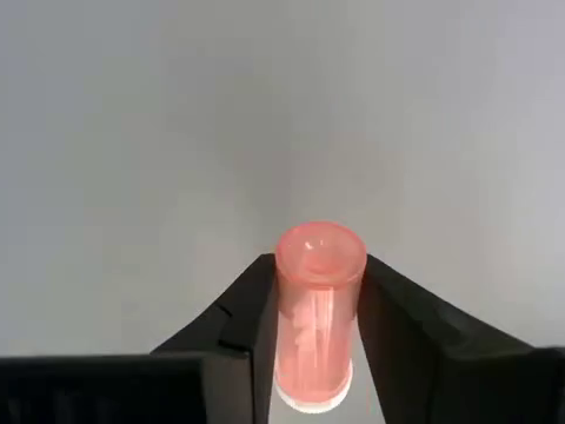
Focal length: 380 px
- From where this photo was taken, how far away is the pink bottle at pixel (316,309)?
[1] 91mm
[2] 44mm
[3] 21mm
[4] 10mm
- [1] 91mm
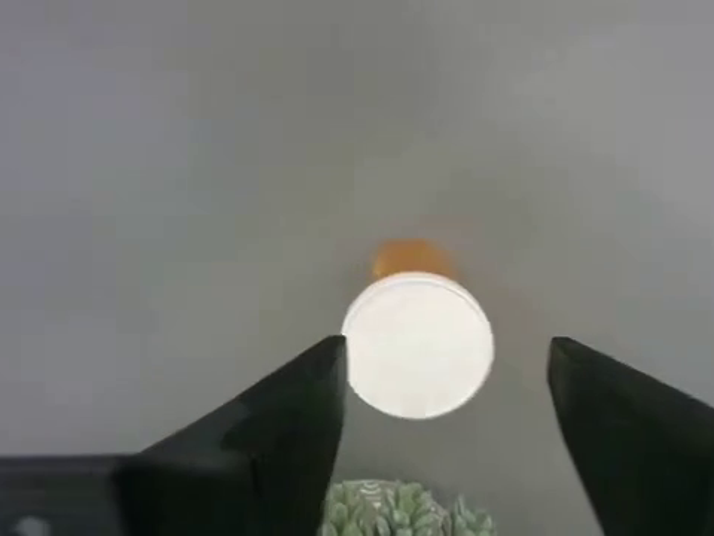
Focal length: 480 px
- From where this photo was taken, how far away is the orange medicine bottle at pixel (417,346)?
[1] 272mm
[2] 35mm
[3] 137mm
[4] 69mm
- [3] 137mm
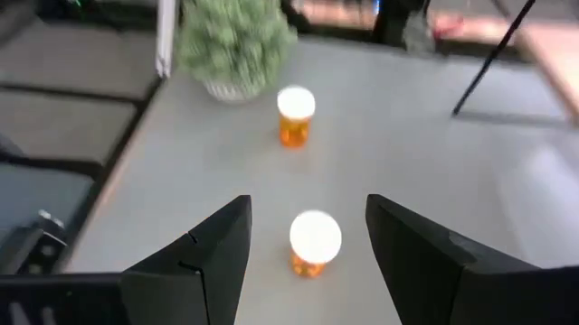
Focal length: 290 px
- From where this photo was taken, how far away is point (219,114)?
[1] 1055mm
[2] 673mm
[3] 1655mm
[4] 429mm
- [4] 429mm
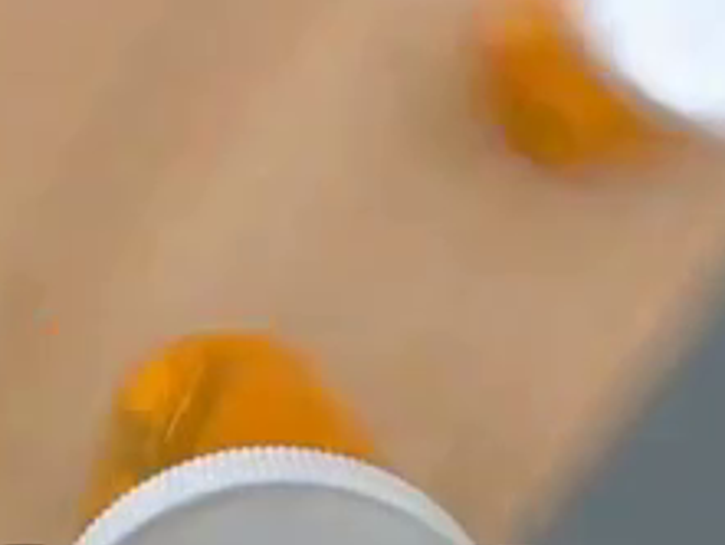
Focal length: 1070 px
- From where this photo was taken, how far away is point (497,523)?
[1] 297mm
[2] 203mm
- [2] 203mm
